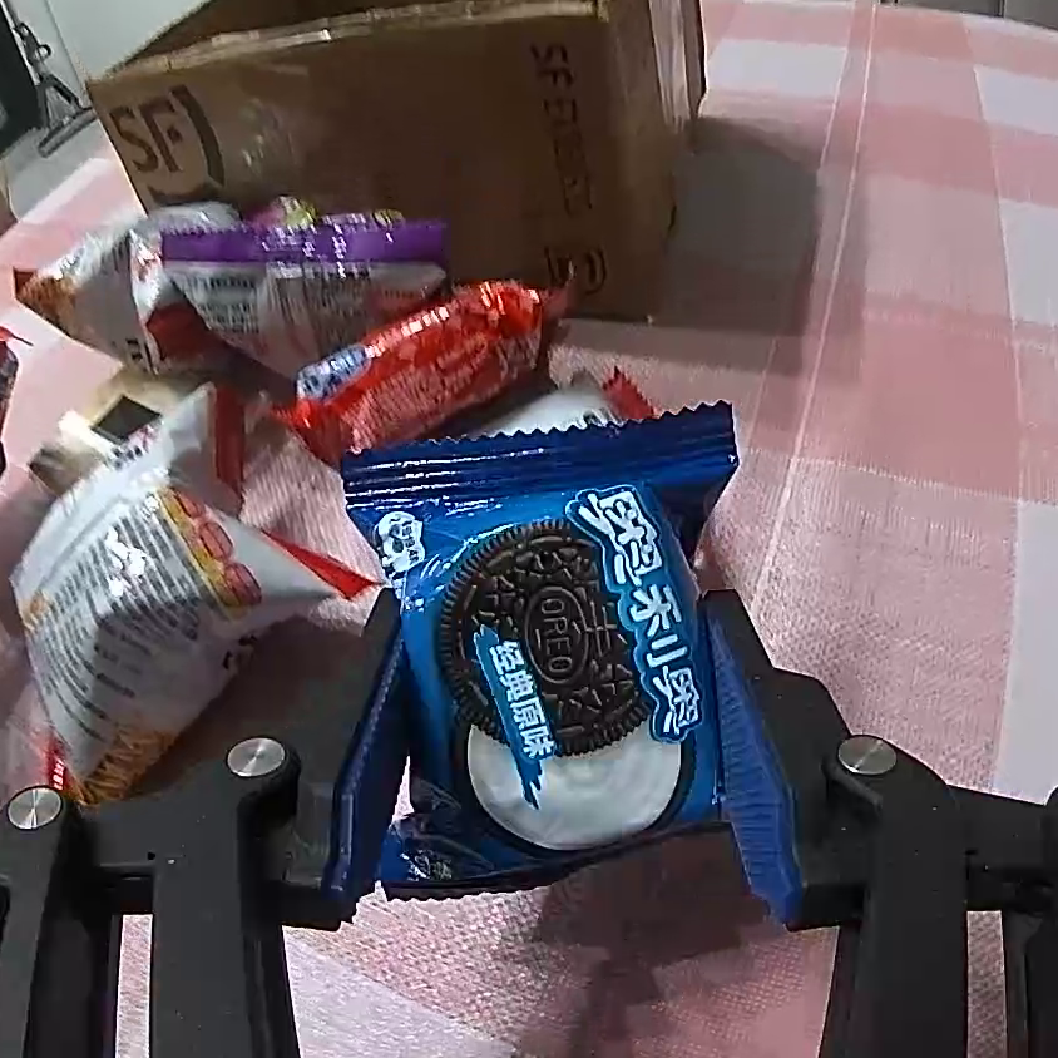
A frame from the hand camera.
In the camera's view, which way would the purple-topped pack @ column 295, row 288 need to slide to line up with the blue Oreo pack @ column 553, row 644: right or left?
right
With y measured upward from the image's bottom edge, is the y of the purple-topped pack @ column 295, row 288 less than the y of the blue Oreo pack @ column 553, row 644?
no
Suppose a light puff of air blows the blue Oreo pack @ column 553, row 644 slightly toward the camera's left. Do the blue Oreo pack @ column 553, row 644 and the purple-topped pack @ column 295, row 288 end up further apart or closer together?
closer together
